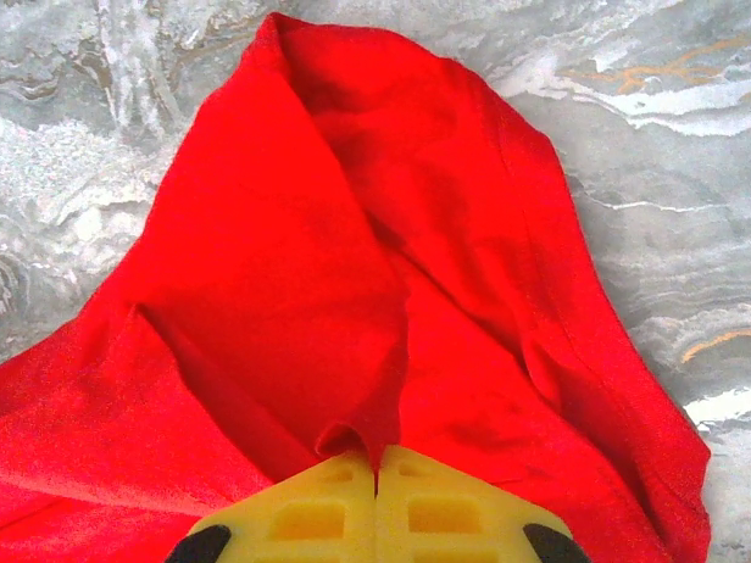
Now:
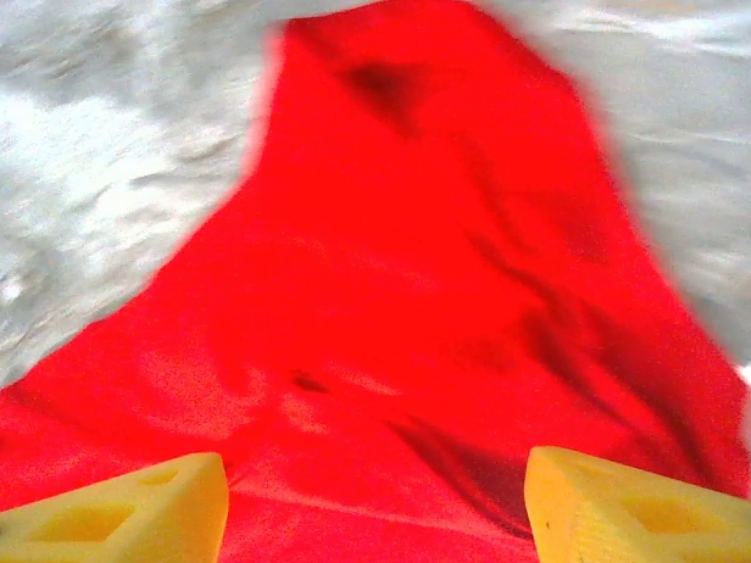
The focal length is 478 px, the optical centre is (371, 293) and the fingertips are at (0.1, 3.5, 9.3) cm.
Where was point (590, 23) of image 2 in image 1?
[558, 92]
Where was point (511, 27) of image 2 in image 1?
[493, 86]
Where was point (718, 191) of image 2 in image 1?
[677, 260]
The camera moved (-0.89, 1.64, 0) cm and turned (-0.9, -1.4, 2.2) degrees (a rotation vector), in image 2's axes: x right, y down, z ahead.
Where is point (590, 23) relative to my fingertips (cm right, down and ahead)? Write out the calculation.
In image 1: (558, 92)
Lens distortion: small
Corrected for the turn = (558, 92) rotated by (0.9, 1.4, -2.2) degrees = (565, 74)
Shift in y = 74 - 23 = 51 px
Pixels from centre = 74 - 293 = -219 px
Depth = (focal length × move down - pixels from centre × move ahead) / shift = (478 × 1.64 - (-219) × 0) / 51 = (783.92 - 0) / 51 = 783.92 / 51 = 15.4 cm
Right of the camera ≈ 7.2 cm
Down from the camera ≈ -8.8 cm
From the fingertips = (right, down, depth) - fingertips = (7.2, -8.8, 15.4) - (0.1, 3.5, 9.3) = (7.1, -12.3, 6.1) cm
Between the fingers? no
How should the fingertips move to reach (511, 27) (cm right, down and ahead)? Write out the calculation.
In image 1: (493, 86)
Lens distortion: small
Corrected for the turn = (493, 86) rotated by (0.9, 1.4, -2.2) degrees = (498, 71)
Shift in y = 71 - 27 = 44 px
Pixels from centre = 71 - 293 = -222 px
Depth = (focal length × move down - pixels from centre × move ahead) / shift = (478 × 1.64 - (-222) × 0) / 44 = (783.92 - 0) / 44 = 783.92 / 44 = 17.8 cm
Right of the camera = (x - centre x) × depth / focal length = (511 - 371) × 17.8 / 478 = 5.2 cm
Down from the camera = (y - centre y) × depth / focal length = (27 - 293) × 17.8 / 478 = -9.9 cm
From the fingertips = (right, down, depth) - fingertips = (5.2, -9.9, 17.8) - (0.1, 3.5, 9.3) = (5.1, -13.4, 8.5) cm
Between the fingers? no
